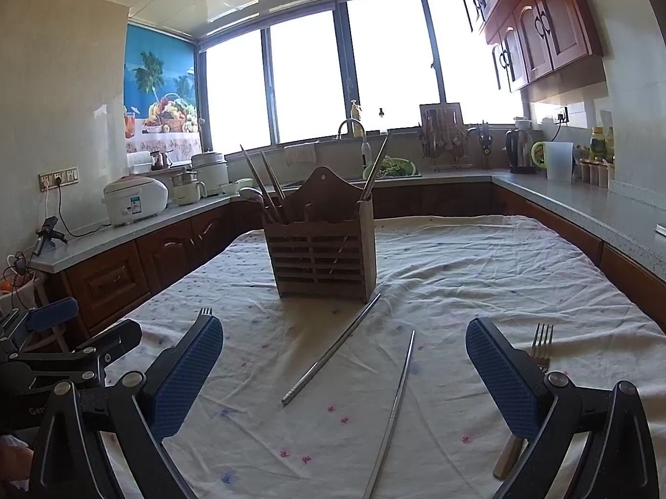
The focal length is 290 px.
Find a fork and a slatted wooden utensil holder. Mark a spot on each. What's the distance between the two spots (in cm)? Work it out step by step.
Fork: at (543, 336), depth: about 23.8 cm
Slatted wooden utensil holder: at (324, 254), depth: about 39.1 cm
Gap across the image: about 24.6 cm
Depth gap = 39.1 - 23.8 = 15.3 cm
Total distance = sqrt(gap across the image^2 + depth gap^2) = sqrt(24.6^2 + 15.3^2) = 29.0 cm
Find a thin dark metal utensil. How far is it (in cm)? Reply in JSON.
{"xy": [313, 370], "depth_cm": 26.6}
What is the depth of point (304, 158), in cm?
199.0
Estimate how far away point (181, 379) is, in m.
0.070
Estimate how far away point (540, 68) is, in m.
0.920
